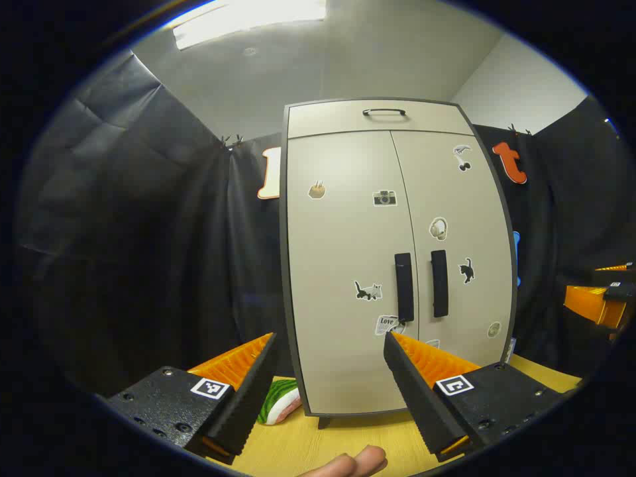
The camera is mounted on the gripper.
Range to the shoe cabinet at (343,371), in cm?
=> Approx. 36.3cm
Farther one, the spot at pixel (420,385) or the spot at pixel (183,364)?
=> The spot at pixel (183,364)
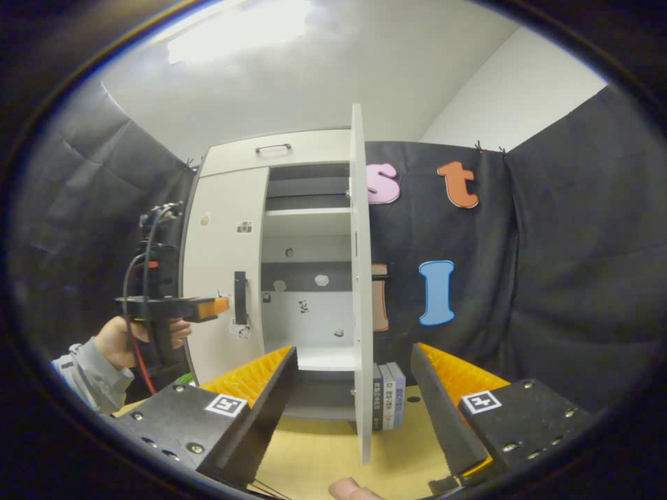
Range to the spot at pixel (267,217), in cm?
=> Approx. 61.0cm
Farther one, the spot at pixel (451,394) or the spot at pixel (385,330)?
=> The spot at pixel (385,330)
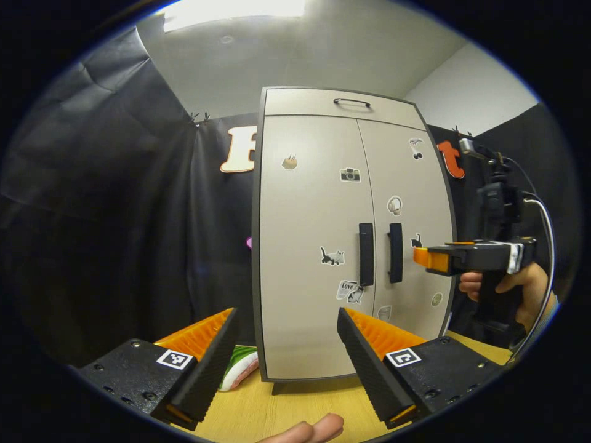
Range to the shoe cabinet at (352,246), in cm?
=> Approx. 40.1cm
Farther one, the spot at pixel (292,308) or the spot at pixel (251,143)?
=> The spot at pixel (251,143)
